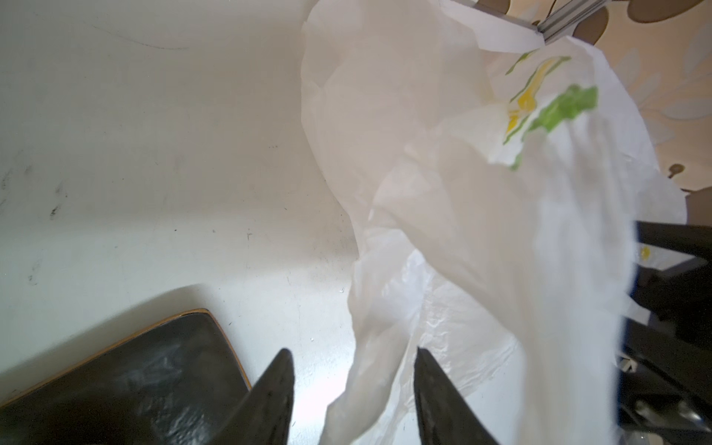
**Question:** So how far away from us is the point at (151,251) in this picture? In mm, please. Digits only.
**Answer:** 195

**Question:** The point at (281,359) — depth? In mm, please. Digits only.
**Answer:** 85

**Question:** Let me know the depth of the point at (296,207). In mm, please. Digits only.
**Answer:** 252

**Question:** What depth would a depth sensor at the camera report for the point at (146,70)? In mm, please. Digits only.
**Answer:** 209

**Question:** I want to know how far the point at (239,60) is from the camera. In mm, please. Digits only.
**Answer:** 245

